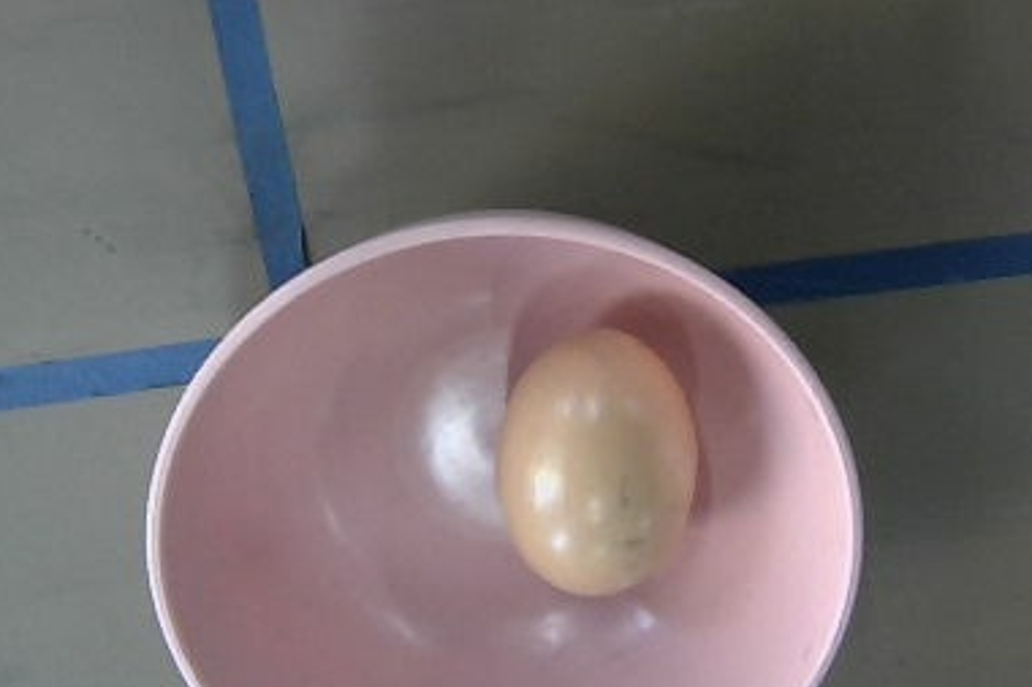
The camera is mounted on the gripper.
estimated width of the egg at (596, 449): 1.6 in
the egg at (596, 449) distance from lens: 10.0 in
